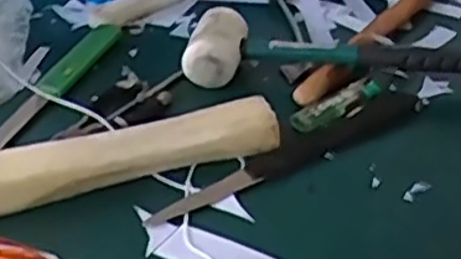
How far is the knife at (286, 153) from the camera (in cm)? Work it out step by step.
Opposite edges: (144, 224), (415, 96)
Physical size across the line of sight ≈ 22.9 cm
Size in pixels = sqrt((415 - 144)^2 + (224 - 96)^2) = 300 px
Focal length ≈ 750 px
Depth = focal length * physical size / size in pixels = 750 * 22.9 / 300 = 57.2 cm
